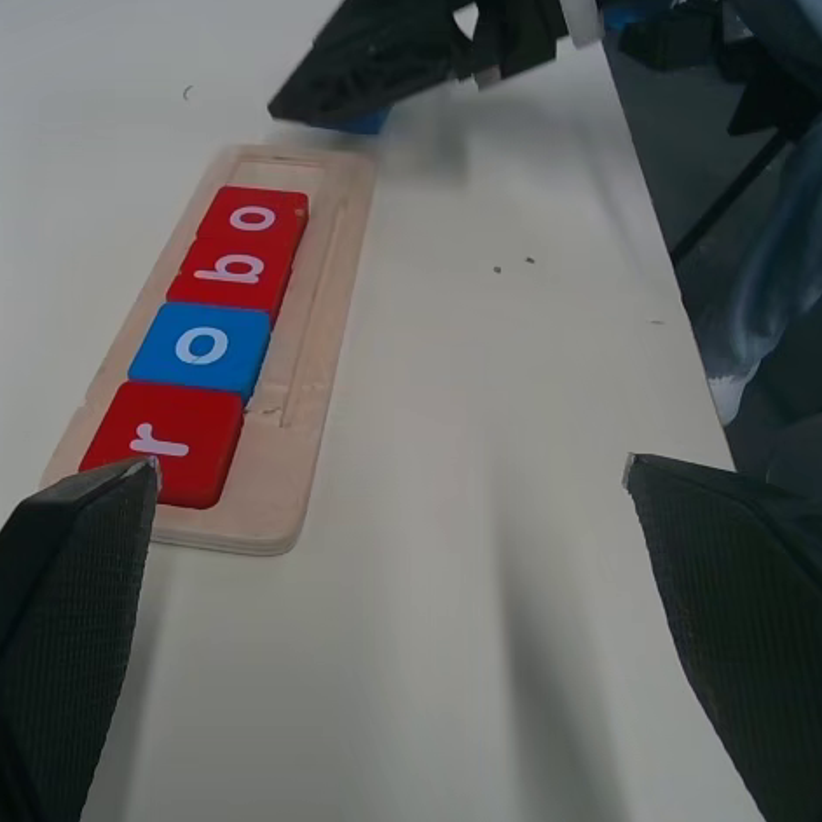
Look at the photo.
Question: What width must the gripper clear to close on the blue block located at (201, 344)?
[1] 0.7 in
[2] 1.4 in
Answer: 2

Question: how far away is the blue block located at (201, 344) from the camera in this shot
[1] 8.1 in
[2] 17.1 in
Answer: 1

